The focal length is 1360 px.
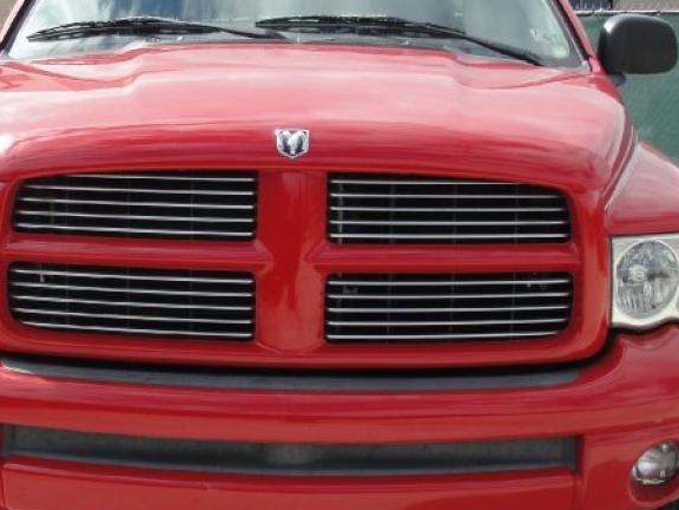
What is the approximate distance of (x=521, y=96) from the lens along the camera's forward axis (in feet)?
11.8

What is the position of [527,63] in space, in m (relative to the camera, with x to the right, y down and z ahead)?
(0.57, -0.58, 4.15)

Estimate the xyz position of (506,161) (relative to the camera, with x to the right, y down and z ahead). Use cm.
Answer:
(38, -21, 314)

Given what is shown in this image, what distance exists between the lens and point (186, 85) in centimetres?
339

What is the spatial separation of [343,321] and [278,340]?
156mm

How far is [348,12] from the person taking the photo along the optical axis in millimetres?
4296

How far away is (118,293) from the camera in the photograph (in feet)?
10.3

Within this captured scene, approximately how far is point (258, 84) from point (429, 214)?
22.7 inches

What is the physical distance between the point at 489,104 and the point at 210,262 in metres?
0.86

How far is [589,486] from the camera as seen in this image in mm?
3168

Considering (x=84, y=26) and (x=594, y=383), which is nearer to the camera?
(x=594, y=383)

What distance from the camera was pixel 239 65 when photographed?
362 cm

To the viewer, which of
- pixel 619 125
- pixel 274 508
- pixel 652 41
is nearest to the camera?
pixel 274 508

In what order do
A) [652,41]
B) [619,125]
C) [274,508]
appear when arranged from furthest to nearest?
[652,41] > [619,125] > [274,508]

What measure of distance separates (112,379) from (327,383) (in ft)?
1.60

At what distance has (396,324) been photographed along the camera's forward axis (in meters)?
3.13

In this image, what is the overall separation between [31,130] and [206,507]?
3.21ft

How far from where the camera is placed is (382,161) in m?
3.07

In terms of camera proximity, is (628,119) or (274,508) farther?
(628,119)

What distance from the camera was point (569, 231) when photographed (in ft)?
10.5

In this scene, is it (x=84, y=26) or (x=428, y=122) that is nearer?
(x=428, y=122)

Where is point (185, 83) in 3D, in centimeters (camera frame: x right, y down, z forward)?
(-39, -43, 342)

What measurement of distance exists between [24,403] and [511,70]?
1.75 metres
